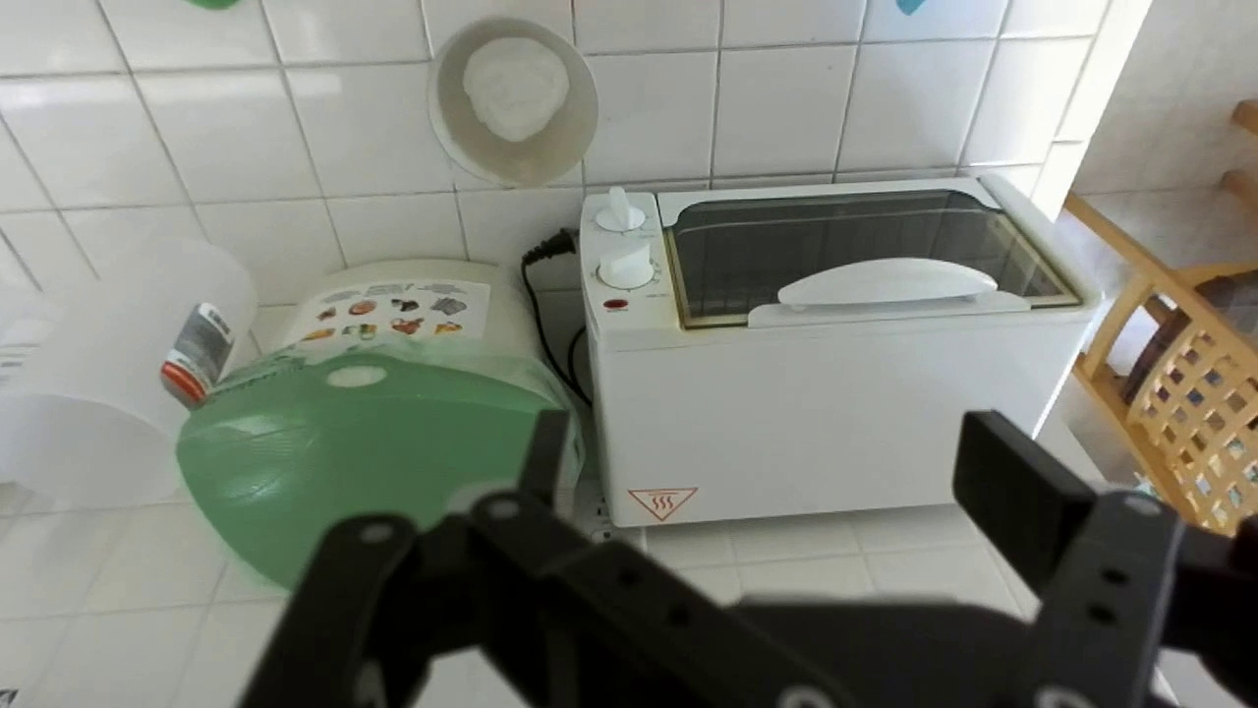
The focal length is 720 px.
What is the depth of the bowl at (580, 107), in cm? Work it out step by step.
Physical span ≈ 12.3 cm
Edge pixels: (428, 102), (598, 102)
Span in the image = 598 − 428 = 170 px
Depth = focal length × physical span ÷ span in the image = 720 × 12.3 ÷ 170 = 52.1 cm
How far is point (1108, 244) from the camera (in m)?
1.634
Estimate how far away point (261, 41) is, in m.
0.533
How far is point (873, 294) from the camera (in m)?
0.463
